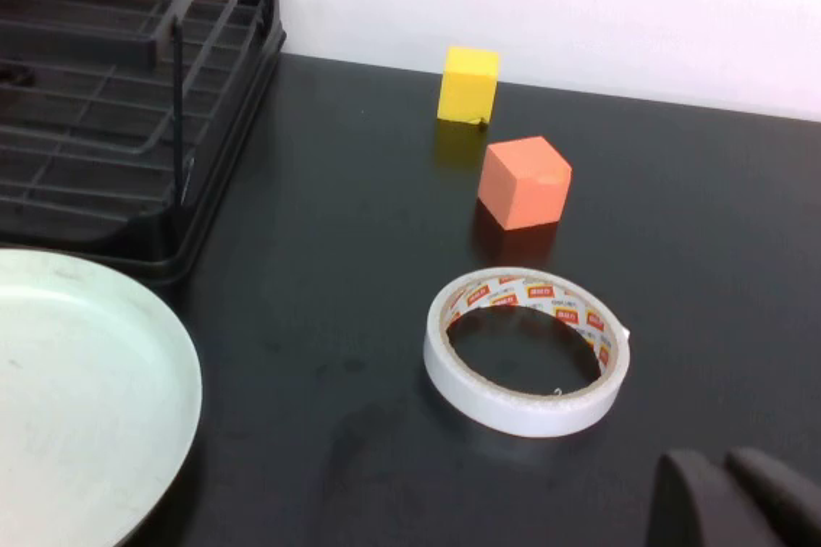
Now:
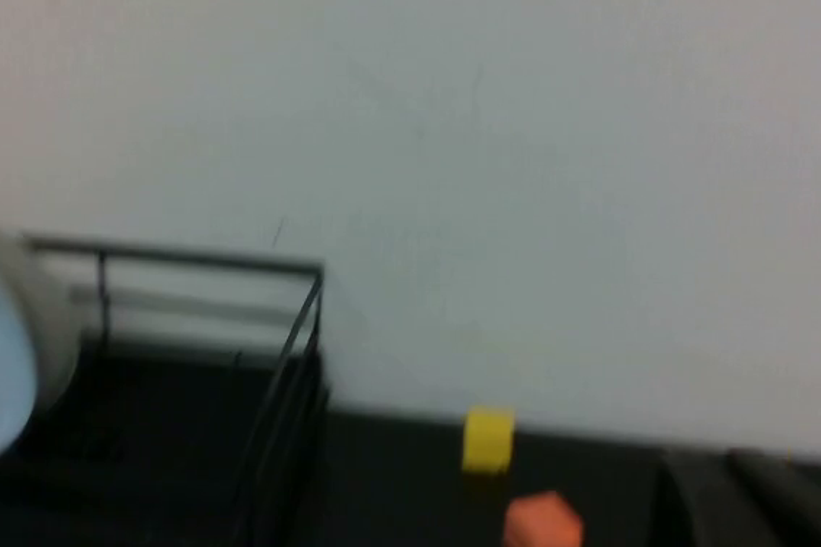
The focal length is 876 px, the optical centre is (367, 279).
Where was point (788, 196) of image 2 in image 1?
out of view
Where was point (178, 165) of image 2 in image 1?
out of view
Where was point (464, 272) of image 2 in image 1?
out of view
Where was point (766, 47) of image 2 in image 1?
out of view
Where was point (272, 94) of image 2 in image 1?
out of view
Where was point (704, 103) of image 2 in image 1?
out of view
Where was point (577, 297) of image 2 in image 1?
out of view
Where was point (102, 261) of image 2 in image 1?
out of view
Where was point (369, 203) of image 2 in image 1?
out of view
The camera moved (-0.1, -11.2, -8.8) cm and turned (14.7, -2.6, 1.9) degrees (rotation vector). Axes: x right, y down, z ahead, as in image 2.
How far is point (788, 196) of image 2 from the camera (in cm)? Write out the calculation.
Match in image 1: out of view, so can't triangulate
Estimated depth ≈ 67.0 cm
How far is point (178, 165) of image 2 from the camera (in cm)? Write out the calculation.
Match in image 1: out of view, so can't triangulate
Estimated depth ≈ 69.8 cm
